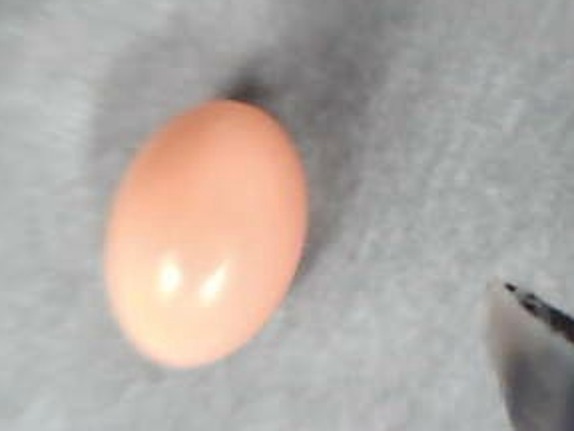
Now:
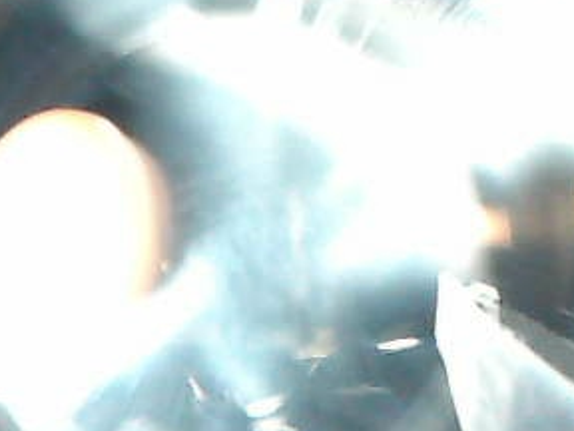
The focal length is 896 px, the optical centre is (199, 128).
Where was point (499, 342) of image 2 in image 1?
on the gripper
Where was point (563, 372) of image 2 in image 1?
on the gripper
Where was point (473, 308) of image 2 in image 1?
on the gripper
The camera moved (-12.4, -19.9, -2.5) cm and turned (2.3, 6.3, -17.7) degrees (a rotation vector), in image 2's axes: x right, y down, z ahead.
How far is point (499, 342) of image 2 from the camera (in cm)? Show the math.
In image 1: it moves with the camera, so can't triangulate
Depth ≈ 11.2 cm
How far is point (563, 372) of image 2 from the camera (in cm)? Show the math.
In image 1: it moves with the camera, so can't triangulate
Depth ≈ 10.2 cm
